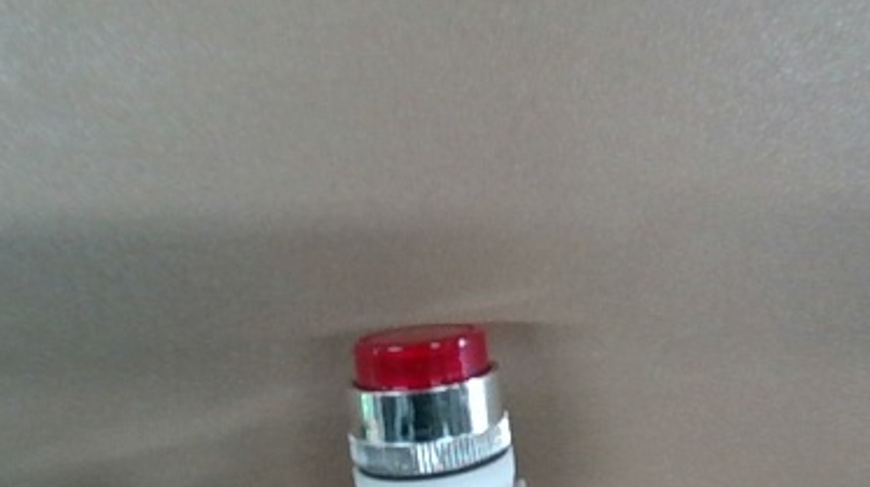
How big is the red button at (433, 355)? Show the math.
Physical span ~ 2.3 cm
Opposite edges: (356, 365), (485, 349)
Span in the image = sqrt((485 - 356)**2 + (365 - 349)**2) = 130 px
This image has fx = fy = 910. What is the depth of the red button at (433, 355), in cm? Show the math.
Distance from the camera = focal length * physical span / span in the image = 910 * 2.3 / 130 = 16.1 cm
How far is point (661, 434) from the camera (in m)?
0.180
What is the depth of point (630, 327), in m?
0.176
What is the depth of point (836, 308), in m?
0.175
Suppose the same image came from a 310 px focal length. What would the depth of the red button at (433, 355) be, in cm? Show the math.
Distance from the camera = focal length * physical span / span in the image = 310 * 2.3 / 130 = 5.5 cm
